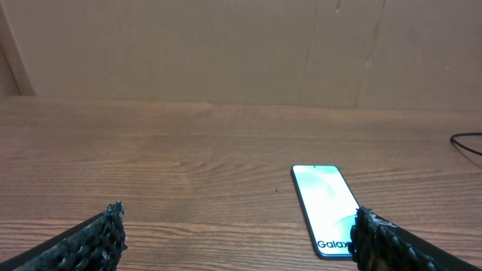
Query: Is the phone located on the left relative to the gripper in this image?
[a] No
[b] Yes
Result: a
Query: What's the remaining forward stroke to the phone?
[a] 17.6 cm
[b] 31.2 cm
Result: a
